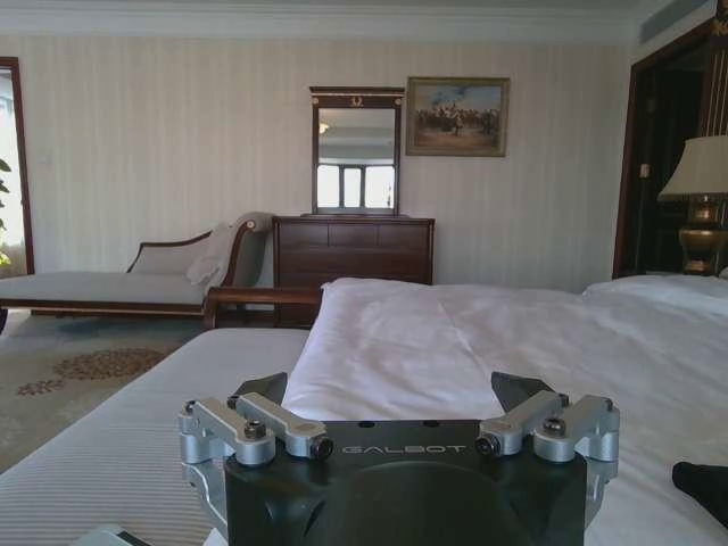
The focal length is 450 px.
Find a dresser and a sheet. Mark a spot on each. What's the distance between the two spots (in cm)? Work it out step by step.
Dresser: at (316, 249), depth ≈ 323.4 cm
Sheet: at (395, 349), depth ≈ 85.0 cm
Gap in the image plane ≈ 54.1 cm
Depth gap = 323.4 - 85.0 = 238.4 cm
Total distance = sqrt(gap in the image plane^2 + depth gap^2) = sqrt(54.1^2 + 238.4^2) = 244.5 cm
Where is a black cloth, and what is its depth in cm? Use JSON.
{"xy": [703, 482], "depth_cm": 39.9}
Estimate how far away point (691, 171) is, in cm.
231.2
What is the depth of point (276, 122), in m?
3.591
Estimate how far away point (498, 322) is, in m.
1.071
